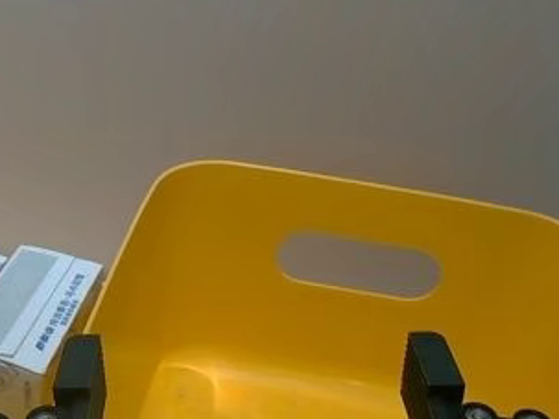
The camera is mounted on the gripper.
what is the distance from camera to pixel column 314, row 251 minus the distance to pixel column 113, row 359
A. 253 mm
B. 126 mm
B. 126 mm

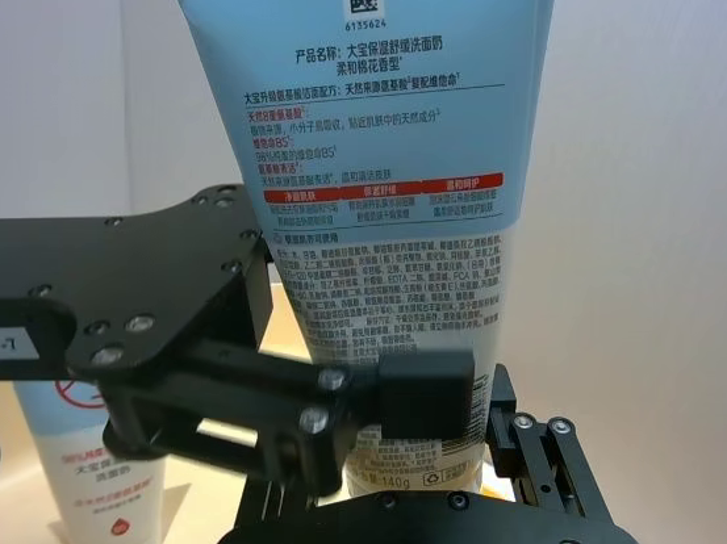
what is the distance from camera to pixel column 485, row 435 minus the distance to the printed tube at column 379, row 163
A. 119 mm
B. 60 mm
B. 60 mm

